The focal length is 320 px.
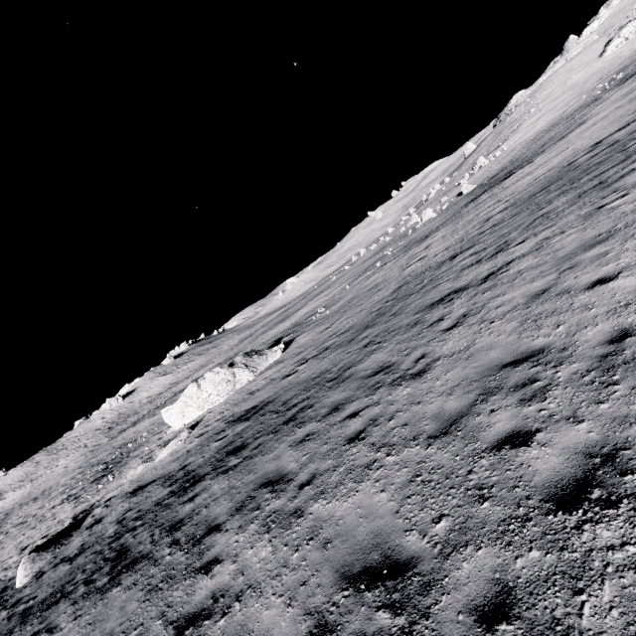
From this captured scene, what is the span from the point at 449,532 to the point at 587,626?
4.63ft

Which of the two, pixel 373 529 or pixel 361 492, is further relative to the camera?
pixel 361 492

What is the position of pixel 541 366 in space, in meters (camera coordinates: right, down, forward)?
(3.63, 0.78, 5.17)

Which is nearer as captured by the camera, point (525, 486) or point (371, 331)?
point (525, 486)

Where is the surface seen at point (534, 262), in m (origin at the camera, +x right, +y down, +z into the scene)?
(6.00, -1.53, 8.82)

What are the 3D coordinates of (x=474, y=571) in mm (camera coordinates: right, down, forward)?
(1546, 2508, 3141)

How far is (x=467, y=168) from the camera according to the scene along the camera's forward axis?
2425 inches

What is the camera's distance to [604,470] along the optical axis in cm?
321

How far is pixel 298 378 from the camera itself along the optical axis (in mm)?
14797

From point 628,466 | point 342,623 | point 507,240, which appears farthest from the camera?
point 507,240

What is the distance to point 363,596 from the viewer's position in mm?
3625

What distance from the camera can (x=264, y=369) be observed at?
23188mm

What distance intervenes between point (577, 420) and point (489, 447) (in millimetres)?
1088

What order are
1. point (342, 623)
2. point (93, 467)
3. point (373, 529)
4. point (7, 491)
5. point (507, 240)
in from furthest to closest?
point (7, 491), point (93, 467), point (507, 240), point (373, 529), point (342, 623)

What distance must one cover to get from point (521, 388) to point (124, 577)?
9.72 meters

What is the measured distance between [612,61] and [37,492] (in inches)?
4196

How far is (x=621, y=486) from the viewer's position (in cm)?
300

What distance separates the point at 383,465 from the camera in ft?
17.8

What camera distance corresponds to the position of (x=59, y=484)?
37312 millimetres

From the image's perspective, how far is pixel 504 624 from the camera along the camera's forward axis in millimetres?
2652

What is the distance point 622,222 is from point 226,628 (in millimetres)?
11243

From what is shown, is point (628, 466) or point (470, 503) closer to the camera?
point (628, 466)

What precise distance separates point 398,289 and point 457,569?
14.7 m
